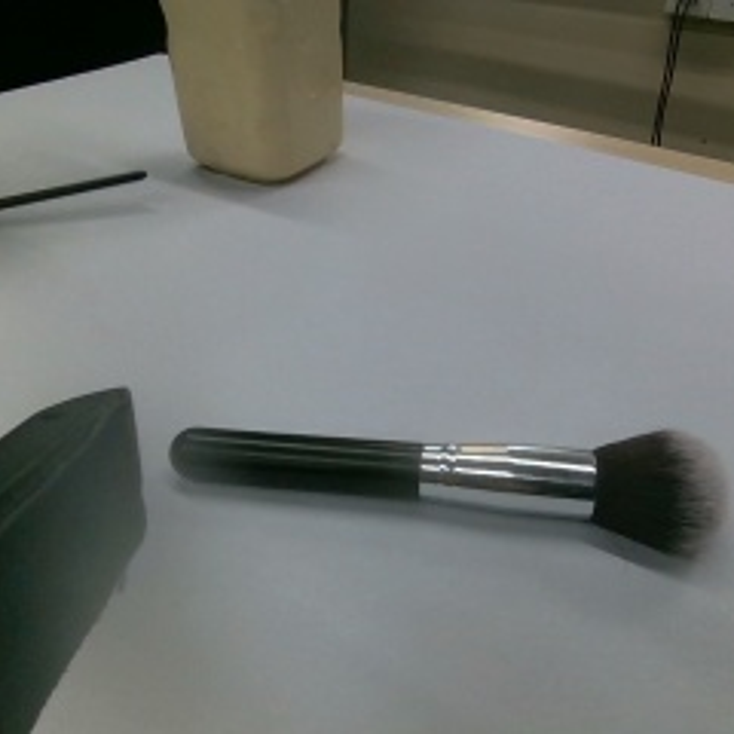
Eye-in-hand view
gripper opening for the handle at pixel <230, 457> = 1.6 centimetres
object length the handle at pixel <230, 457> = 7.6 centimetres
